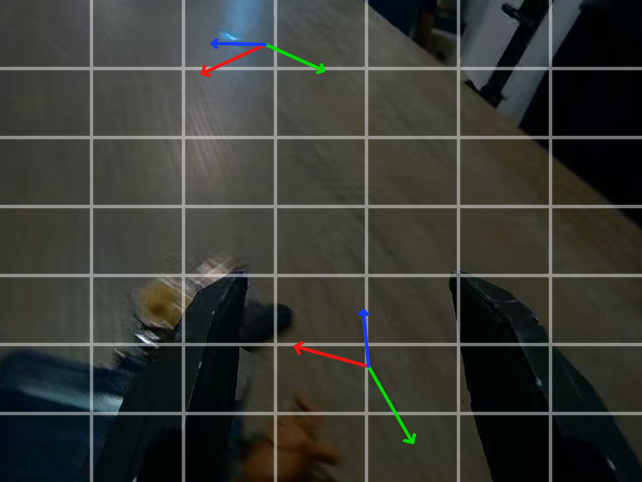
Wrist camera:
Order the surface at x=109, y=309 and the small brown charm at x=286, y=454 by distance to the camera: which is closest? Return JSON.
{"answer": "small brown charm at x=286, y=454"}
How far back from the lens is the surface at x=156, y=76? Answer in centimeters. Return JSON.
{"answer_cm": 29.2}
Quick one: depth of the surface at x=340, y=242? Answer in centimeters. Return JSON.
{"answer_cm": 22.6}
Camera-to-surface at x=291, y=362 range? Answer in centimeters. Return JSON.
{"answer_cm": 16.5}
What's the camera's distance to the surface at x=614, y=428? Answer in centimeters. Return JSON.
{"answer_cm": 6.6}
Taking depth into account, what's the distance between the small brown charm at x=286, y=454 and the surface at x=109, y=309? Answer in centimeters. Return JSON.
{"answer_cm": 7.9}
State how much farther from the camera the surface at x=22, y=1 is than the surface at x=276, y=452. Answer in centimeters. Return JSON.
{"answer_cm": 18.5}
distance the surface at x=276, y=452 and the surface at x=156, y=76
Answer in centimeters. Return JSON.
{"answer_cm": 25.1}
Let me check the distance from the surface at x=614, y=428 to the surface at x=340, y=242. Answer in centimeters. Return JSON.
{"answer_cm": 16.6}
